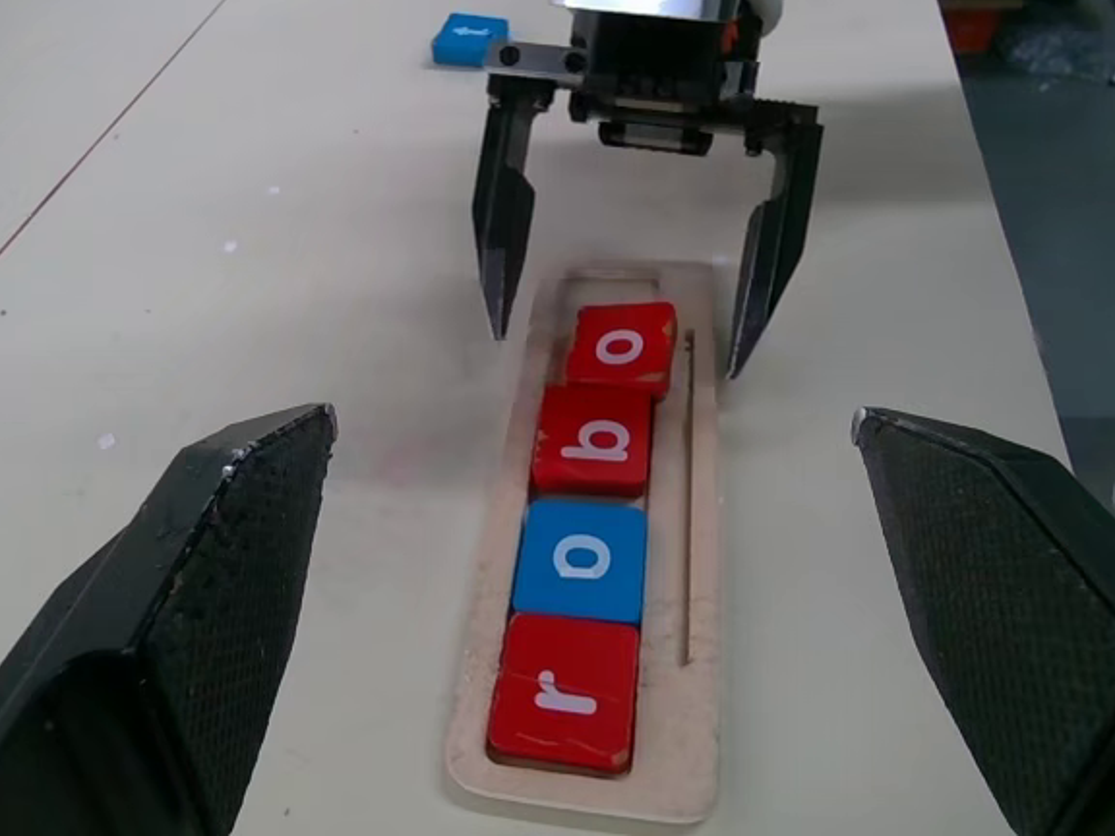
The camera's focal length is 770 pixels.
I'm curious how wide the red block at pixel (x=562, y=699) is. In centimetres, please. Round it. 3
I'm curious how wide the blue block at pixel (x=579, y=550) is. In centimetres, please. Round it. 3
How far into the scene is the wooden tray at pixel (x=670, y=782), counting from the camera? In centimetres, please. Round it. 16
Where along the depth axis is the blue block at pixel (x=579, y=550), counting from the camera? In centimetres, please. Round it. 19
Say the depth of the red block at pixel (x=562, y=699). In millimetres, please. 169
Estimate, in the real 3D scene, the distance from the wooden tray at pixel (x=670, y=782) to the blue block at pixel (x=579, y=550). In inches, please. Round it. 2
